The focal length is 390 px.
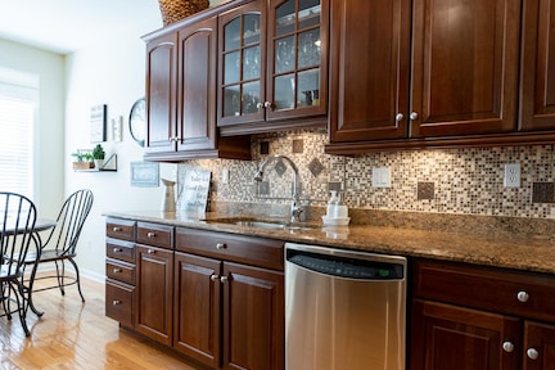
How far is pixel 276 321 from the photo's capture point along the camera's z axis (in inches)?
73.9

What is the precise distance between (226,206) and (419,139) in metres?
1.75

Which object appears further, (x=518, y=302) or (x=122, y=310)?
(x=122, y=310)

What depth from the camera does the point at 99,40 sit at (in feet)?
14.9

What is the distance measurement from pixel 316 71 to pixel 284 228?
0.87 meters

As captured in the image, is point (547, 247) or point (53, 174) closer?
point (547, 247)

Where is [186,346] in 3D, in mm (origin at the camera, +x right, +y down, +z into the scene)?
(-520, 948, 2353)

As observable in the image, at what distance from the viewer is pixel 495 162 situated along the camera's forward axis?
1.76 metres

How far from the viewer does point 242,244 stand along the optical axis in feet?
6.66

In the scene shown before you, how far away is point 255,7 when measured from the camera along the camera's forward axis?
2.46 m

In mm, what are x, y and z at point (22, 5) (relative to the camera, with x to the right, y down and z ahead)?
(-2196, -1557, 3792)

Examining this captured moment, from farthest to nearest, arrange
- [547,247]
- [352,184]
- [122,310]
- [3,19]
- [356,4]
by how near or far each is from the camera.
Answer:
1. [3,19]
2. [122,310]
3. [352,184]
4. [356,4]
5. [547,247]

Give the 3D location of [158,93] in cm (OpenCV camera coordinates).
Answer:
(-88, -69, 314)

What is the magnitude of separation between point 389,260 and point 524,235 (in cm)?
72

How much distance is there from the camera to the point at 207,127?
2.75 m

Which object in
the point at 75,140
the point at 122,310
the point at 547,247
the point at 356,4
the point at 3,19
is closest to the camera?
the point at 547,247

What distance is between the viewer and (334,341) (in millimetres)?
1626

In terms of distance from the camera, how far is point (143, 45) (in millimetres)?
4015

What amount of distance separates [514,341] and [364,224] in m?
1.11

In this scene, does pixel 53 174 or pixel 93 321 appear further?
pixel 53 174

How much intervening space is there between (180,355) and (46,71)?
396cm

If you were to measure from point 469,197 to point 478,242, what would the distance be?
34 centimetres

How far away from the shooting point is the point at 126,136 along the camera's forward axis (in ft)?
13.6
